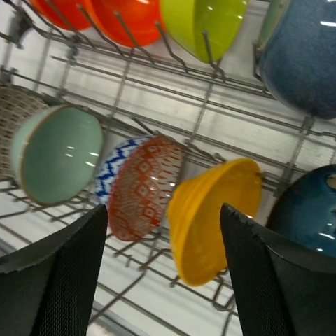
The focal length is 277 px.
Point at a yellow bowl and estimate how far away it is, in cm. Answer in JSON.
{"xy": [210, 218], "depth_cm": 26.0}
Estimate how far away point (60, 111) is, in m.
0.274
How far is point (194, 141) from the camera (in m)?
0.335
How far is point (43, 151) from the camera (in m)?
0.299
